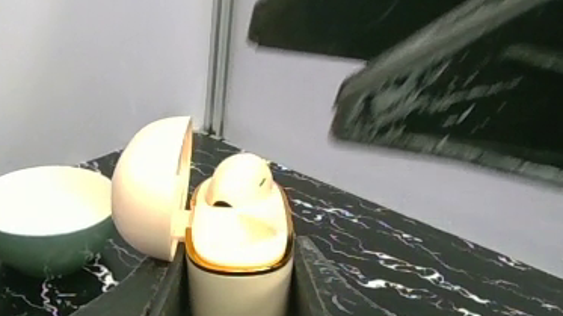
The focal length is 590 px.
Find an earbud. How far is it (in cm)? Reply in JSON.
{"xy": [240, 183], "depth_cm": 13.1}
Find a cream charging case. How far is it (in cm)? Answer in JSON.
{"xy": [234, 226], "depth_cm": 12.2}
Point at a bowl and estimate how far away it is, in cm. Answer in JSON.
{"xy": [43, 218], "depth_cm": 68.3}
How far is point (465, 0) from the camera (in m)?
0.171
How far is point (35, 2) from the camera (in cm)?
73.9
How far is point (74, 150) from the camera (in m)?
0.877
